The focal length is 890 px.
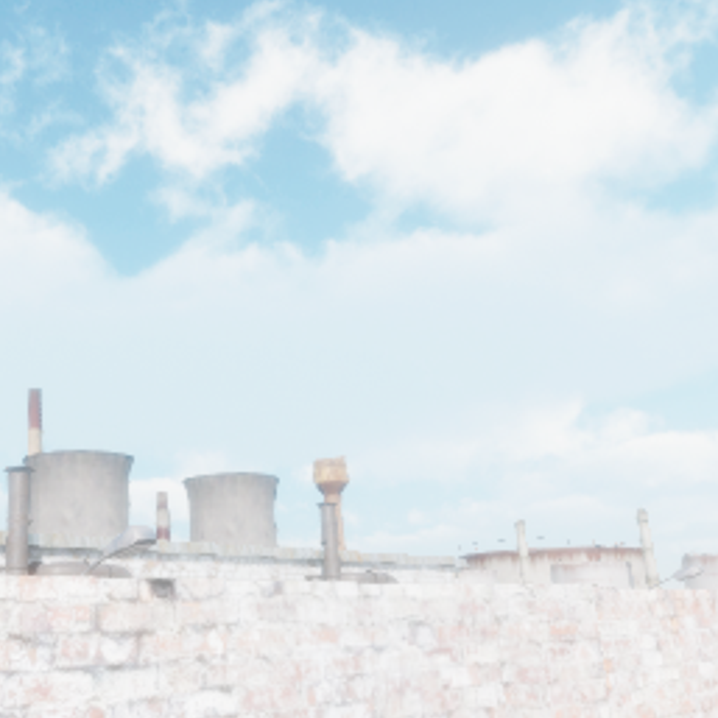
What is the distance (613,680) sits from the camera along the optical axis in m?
5.13

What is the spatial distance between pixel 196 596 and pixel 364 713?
0.95 meters

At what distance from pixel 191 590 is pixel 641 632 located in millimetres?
3538

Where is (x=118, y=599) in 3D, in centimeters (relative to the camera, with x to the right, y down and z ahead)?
(-73, 73, 256)

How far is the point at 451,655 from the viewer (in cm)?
394

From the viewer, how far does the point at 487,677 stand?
13.5ft

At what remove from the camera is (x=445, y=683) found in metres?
3.86

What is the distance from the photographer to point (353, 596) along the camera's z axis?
3.49 metres

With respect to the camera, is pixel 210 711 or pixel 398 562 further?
pixel 398 562

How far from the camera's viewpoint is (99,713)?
2.41m

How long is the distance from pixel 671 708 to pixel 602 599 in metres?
0.94

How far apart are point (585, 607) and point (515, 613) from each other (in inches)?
19.5

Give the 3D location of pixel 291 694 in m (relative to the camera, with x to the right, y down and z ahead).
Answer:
(-0.26, 1.17, 3.08)

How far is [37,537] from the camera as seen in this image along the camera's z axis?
2378 centimetres

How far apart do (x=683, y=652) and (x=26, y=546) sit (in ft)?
65.0

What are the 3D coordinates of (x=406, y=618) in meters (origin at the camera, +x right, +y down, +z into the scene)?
(0.15, 1.07, 3.74)

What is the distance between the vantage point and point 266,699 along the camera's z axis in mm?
2977

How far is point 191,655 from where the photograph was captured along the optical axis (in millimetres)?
2747

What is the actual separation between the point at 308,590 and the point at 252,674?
1.38ft
